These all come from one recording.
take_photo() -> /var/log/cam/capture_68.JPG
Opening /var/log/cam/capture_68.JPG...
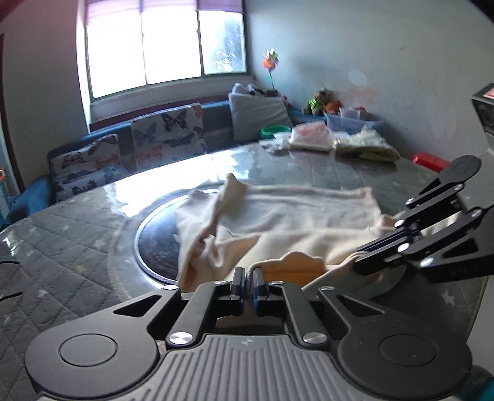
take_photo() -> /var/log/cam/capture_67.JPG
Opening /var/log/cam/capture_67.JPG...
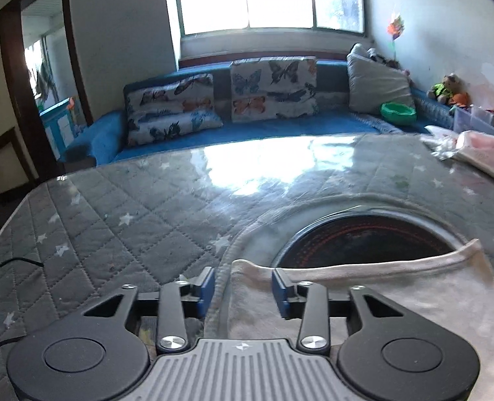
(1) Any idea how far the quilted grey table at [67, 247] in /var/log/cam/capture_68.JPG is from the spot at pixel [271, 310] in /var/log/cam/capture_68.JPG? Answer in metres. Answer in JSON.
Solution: {"value_m": 0.378}
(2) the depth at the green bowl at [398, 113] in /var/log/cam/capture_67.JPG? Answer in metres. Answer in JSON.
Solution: {"value_m": 1.295}
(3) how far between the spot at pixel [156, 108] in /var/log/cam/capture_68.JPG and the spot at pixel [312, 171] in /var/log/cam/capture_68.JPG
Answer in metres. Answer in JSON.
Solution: {"value_m": 1.965}
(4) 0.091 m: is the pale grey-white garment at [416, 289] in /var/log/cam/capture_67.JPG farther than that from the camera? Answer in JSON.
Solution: {"value": true}
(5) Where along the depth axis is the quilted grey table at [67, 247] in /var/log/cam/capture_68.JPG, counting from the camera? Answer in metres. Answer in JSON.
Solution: {"value_m": 0.302}
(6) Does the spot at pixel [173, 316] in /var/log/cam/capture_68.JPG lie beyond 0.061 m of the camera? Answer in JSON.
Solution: {"value": true}
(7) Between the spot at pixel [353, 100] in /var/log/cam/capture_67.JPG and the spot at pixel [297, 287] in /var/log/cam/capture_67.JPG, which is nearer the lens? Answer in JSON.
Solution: {"value": "spot at pixel [297, 287] in /var/log/cam/capture_67.JPG"}
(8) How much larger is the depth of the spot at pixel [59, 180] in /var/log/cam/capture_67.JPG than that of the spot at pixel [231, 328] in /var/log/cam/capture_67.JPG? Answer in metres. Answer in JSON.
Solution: {"value_m": 0.239}
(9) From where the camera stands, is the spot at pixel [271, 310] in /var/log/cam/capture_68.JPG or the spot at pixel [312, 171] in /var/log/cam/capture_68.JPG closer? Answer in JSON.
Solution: {"value": "spot at pixel [271, 310] in /var/log/cam/capture_68.JPG"}
